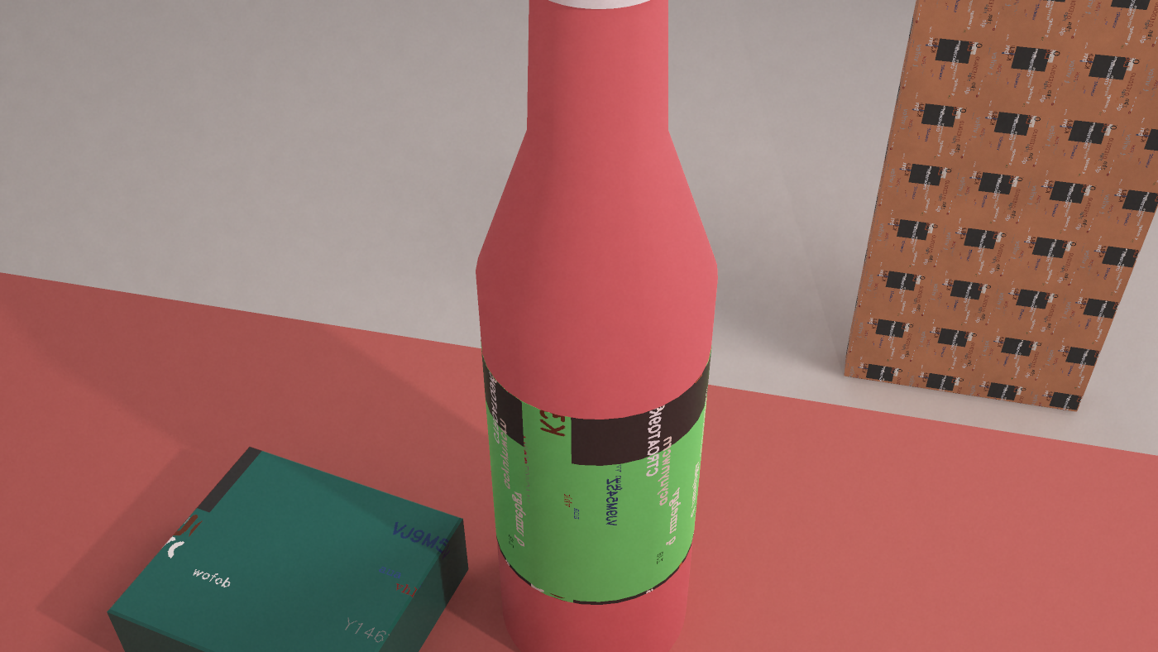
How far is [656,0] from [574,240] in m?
0.055

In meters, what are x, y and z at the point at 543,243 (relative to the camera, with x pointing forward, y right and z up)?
(0.260, -0.008, 0.018)

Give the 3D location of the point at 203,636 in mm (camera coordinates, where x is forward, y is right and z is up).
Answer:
(337, -109, -90)

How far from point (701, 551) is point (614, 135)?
19.2 cm

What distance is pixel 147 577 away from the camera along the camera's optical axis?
35.2cm

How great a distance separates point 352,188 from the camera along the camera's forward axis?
2.089 metres

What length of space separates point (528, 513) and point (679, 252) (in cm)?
9.0

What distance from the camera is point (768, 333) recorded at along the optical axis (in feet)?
5.867

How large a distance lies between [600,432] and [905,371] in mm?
1470

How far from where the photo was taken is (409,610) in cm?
34.8

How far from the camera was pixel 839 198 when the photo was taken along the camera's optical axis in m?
2.058

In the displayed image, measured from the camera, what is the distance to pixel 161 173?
2128 millimetres

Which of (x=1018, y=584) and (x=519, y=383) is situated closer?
(x=519, y=383)

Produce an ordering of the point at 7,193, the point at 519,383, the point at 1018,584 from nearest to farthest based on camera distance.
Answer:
1. the point at 519,383
2. the point at 1018,584
3. the point at 7,193

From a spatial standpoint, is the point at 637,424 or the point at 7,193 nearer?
the point at 637,424

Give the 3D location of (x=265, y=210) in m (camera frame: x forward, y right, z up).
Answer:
(2.038, -0.551, 0.203)

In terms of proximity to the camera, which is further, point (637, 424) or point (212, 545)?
point (212, 545)

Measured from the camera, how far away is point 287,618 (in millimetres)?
341

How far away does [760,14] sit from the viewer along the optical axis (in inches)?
102.39

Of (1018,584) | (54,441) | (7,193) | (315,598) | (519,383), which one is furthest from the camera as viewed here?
(7,193)

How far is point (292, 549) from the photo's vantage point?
0.360m

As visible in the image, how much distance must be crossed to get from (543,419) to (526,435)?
0.034ft
